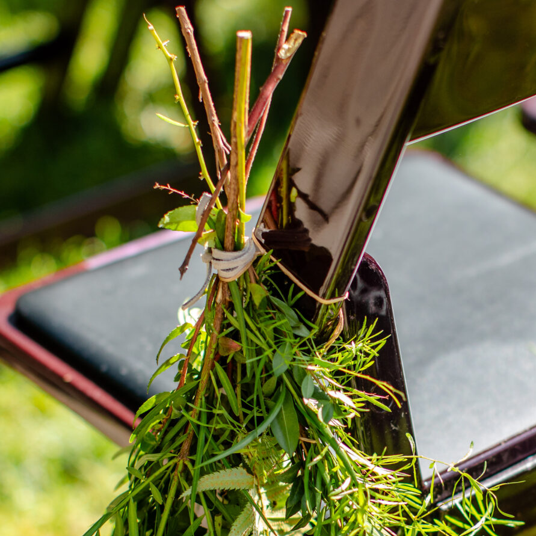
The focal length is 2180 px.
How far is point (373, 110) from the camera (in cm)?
86.1
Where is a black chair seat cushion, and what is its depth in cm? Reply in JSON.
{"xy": [448, 299], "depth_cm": 120.2}
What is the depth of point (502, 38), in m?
0.86
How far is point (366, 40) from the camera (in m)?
0.85
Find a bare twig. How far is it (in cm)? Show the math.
Pixel: (214, 124)
Opposite edges: (183, 274), (285, 6)
Apparent size = √((285 − 183)² + (274 − 6)²) = 287 px
Real size ≈ 11.6 cm
Depth = focal length × real size ÷ apparent size = 2180 × 11.6 ÷ 287 = 88.1 cm
